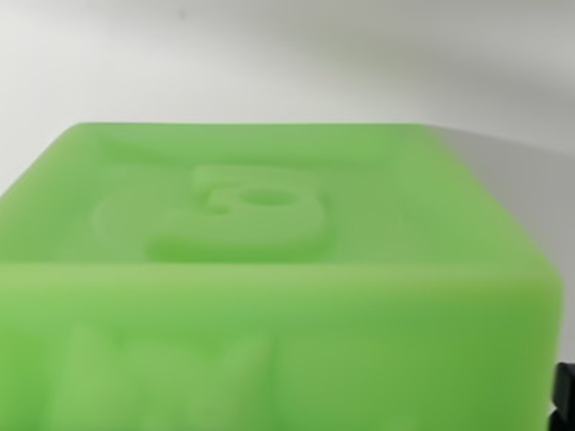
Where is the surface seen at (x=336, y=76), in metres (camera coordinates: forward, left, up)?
(0.111, -0.007, 0.020)

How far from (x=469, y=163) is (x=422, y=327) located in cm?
5.4

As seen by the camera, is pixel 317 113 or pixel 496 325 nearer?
pixel 496 325

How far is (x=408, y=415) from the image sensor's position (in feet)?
0.229

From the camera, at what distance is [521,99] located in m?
0.113

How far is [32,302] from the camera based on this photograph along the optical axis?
0.064 m

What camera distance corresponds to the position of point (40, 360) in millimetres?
66

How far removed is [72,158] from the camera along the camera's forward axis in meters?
0.092

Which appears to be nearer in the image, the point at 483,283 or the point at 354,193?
the point at 483,283

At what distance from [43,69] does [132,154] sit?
24mm

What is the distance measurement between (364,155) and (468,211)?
23 millimetres

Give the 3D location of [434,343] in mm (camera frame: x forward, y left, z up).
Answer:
(67, -13, -11)

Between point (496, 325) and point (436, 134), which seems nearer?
point (496, 325)

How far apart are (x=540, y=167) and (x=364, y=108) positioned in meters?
0.028

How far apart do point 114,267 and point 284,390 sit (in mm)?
18

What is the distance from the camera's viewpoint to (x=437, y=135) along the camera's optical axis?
4.47 inches

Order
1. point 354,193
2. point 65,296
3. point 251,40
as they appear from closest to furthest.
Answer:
1. point 65,296
2. point 354,193
3. point 251,40

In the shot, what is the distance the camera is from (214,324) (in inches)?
2.61

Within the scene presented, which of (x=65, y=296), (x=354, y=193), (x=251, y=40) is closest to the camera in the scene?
(x=65, y=296)

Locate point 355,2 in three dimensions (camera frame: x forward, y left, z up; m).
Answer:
(0.108, -0.010, 0.030)

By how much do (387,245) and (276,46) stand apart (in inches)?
1.79

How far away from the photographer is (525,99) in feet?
0.371

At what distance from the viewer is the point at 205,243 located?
2.96 inches
